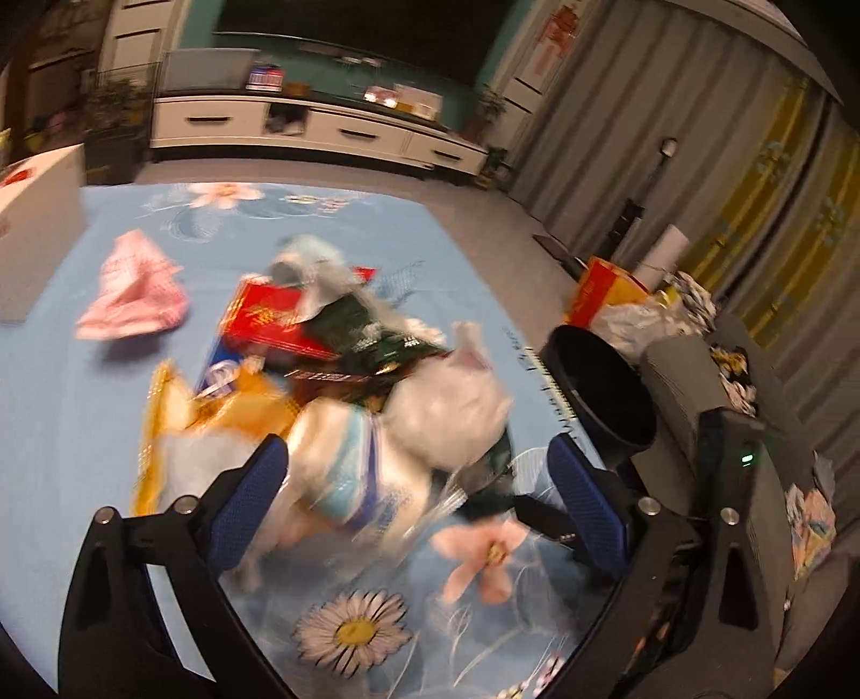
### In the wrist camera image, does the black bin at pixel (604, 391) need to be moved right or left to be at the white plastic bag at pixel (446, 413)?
Left.

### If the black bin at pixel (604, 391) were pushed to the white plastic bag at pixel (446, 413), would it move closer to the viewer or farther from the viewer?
Closer.

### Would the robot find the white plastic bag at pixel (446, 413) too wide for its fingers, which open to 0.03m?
Yes.

